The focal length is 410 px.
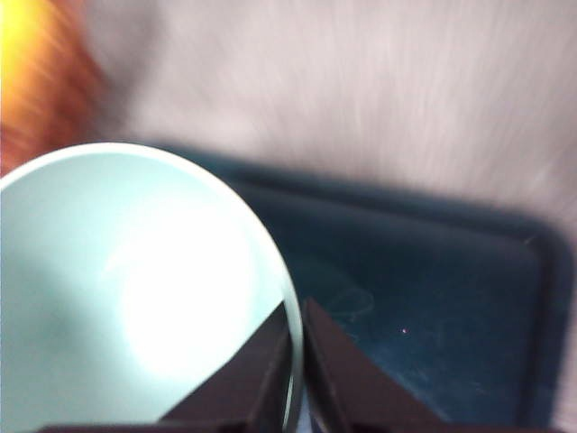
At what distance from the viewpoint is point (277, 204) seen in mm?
232

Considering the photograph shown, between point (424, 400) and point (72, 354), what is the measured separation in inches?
6.04

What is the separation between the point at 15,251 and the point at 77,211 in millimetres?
23

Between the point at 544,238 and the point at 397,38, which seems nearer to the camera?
the point at 544,238

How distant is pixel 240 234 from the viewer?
0.150 metres

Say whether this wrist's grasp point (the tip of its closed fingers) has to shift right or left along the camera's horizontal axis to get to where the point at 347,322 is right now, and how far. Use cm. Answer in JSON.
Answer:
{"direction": "right", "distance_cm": 2.6}

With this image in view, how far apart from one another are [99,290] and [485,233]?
0.578 ft

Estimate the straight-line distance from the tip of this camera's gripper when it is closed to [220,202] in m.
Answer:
0.042

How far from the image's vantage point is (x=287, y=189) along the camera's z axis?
0.232 metres

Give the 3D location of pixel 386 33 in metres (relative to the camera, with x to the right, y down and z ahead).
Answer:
(0.053, -0.107, 0.240)

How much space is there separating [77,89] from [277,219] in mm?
162

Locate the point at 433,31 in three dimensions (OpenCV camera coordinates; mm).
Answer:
(78, -105, 233)

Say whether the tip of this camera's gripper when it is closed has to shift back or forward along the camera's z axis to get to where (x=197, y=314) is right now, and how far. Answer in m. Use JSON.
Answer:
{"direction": "forward", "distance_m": 0.038}

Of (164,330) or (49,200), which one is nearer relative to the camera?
(49,200)

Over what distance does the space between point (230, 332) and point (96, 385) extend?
2.12 inches

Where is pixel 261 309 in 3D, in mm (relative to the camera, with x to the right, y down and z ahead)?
(-12, 35, 150)

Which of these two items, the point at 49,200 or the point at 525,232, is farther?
the point at 525,232

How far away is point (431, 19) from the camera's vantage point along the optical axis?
0.234 metres

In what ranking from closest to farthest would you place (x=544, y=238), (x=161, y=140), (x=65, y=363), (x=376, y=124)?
(x=65, y=363) < (x=544, y=238) < (x=376, y=124) < (x=161, y=140)

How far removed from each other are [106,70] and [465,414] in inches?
11.85

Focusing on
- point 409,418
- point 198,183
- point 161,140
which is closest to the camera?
point 409,418

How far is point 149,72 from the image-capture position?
27.7 cm

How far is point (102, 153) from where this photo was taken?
12.4 centimetres

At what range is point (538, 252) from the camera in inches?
7.56

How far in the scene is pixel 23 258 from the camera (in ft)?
0.465

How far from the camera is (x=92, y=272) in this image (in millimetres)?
159

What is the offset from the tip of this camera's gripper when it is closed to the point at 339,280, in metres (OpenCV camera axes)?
(0.022, 0.005, 0.090)
